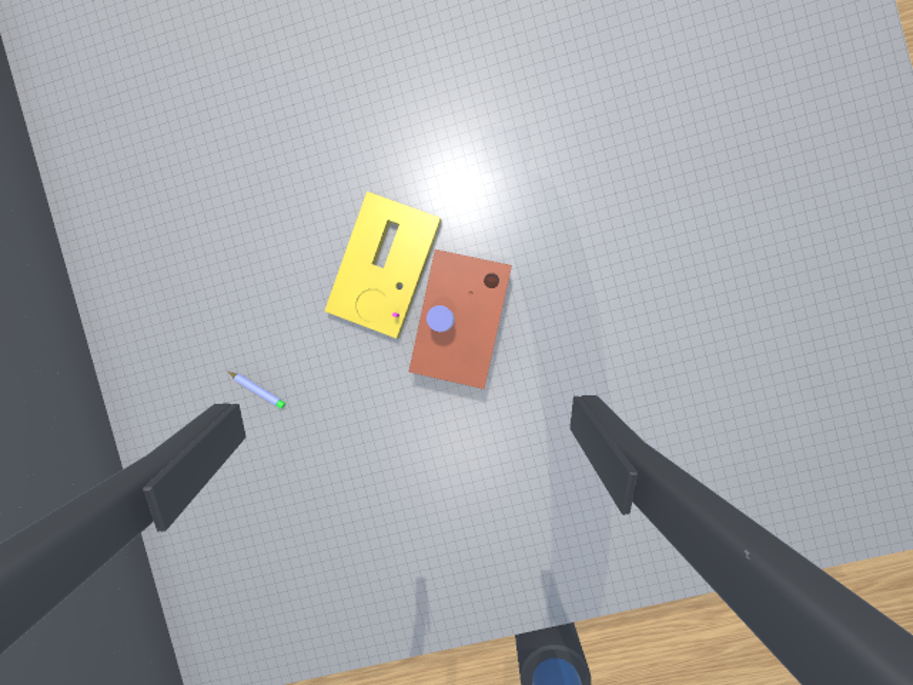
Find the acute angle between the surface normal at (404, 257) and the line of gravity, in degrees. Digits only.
0
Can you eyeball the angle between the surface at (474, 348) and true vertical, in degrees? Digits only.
90
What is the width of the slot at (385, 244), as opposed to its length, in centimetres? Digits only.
1.7
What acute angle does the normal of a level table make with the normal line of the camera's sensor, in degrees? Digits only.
4
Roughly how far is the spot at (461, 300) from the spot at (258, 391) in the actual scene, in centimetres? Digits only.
29.8
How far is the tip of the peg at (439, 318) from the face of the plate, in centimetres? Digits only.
3.3
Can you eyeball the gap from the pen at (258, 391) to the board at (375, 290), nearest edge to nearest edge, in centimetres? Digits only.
13.5
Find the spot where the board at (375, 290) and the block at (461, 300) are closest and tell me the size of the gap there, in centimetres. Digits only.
1.1
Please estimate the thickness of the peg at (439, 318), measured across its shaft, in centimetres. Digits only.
2.9
